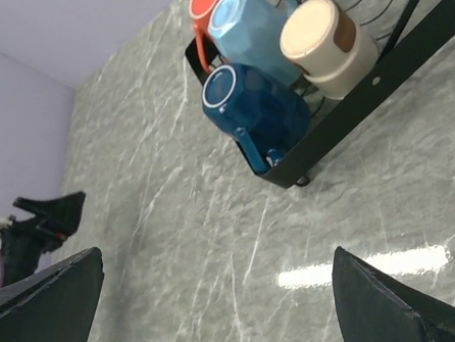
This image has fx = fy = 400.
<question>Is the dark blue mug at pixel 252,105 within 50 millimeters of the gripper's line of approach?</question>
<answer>No</answer>
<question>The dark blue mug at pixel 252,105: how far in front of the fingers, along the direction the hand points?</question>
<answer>Approximately 26.2 centimeters</answer>
